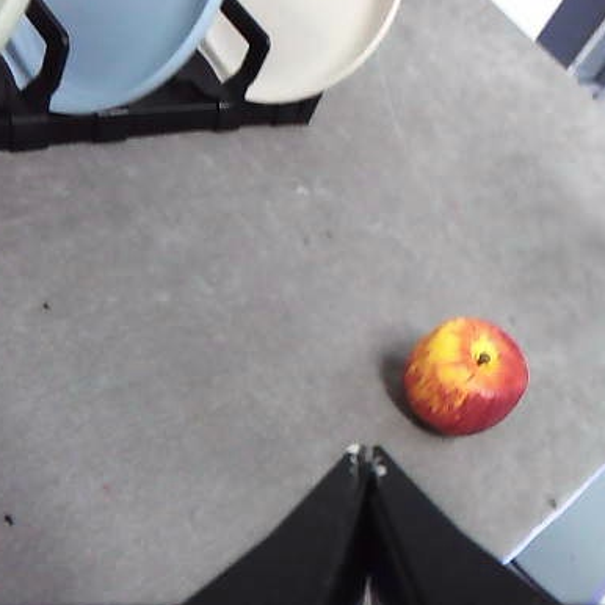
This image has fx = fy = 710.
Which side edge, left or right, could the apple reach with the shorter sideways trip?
right
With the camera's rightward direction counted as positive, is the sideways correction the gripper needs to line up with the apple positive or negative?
positive
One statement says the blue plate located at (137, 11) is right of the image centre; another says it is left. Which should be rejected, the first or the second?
the first
